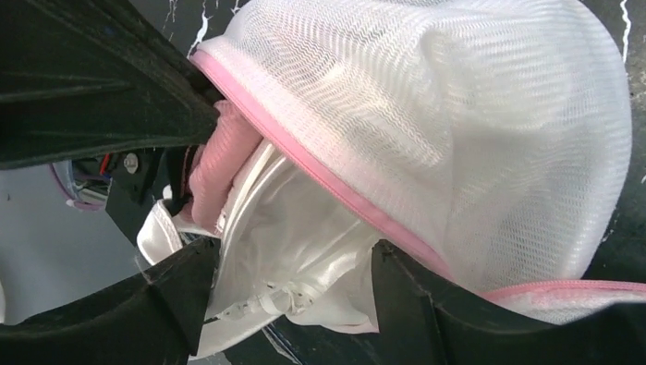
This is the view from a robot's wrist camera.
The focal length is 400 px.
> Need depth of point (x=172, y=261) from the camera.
11.4 centimeters
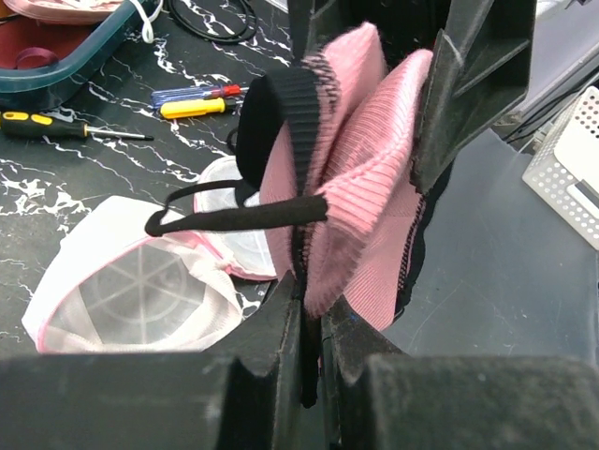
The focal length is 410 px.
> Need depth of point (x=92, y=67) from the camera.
50.4 centimeters
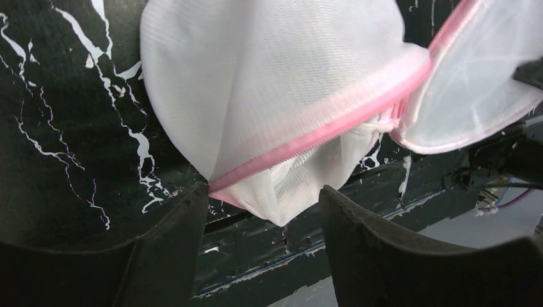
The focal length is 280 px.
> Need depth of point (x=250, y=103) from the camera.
11.6 centimeters
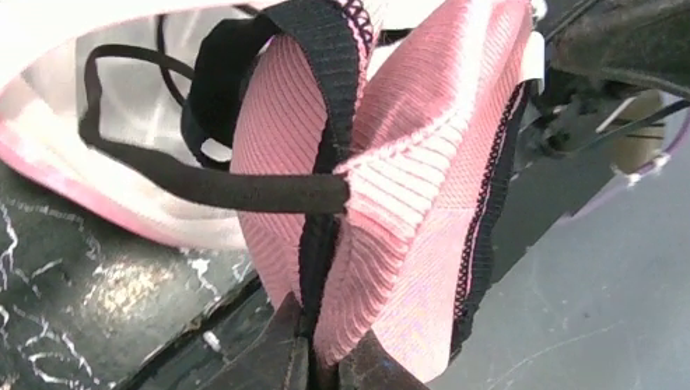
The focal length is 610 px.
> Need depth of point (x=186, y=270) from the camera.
34.1 centimeters
